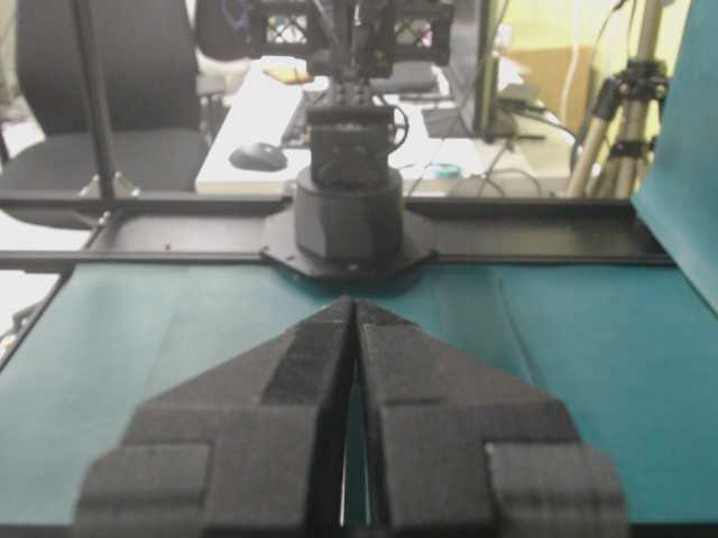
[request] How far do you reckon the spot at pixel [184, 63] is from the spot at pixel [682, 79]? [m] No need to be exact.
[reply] Estimated: 1.37 m.
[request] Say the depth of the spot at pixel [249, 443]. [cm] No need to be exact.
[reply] The spot at pixel [249, 443] sits about 8 cm away.
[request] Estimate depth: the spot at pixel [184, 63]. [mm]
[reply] I'd say 1803 mm.
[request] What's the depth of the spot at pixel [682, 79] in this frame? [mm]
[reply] 693 mm.
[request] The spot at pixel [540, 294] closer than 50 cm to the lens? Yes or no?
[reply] No.
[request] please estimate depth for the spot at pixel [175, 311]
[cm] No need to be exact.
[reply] Maybe 66 cm.
